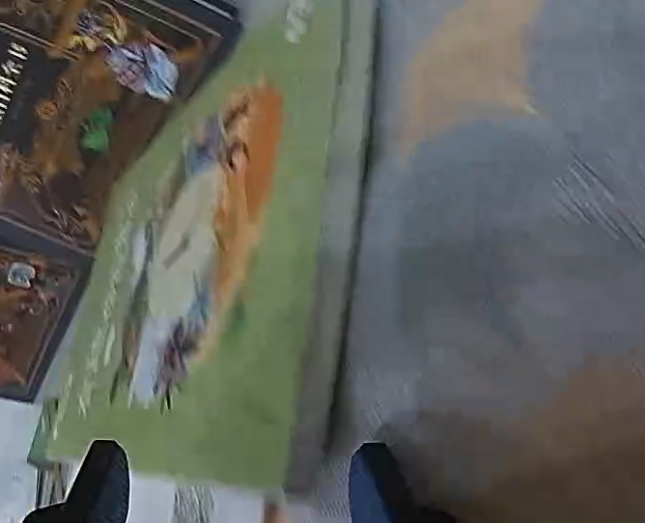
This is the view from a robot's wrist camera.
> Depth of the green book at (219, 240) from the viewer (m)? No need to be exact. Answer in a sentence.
The estimated depth of the green book at (219, 240) from the camera is 0.19 m.
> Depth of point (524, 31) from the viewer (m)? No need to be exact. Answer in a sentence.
The estimated depth of point (524, 31) from the camera is 0.13 m.
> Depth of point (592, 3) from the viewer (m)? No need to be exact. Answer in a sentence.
The estimated depth of point (592, 3) from the camera is 0.12 m.
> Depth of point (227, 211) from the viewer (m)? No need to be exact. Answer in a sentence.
The estimated depth of point (227, 211) from the camera is 0.20 m.
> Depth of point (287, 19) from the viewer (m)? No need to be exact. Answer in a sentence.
The estimated depth of point (287, 19) from the camera is 0.21 m.
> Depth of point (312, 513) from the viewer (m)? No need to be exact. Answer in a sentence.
The estimated depth of point (312, 513) from the camera is 0.14 m.
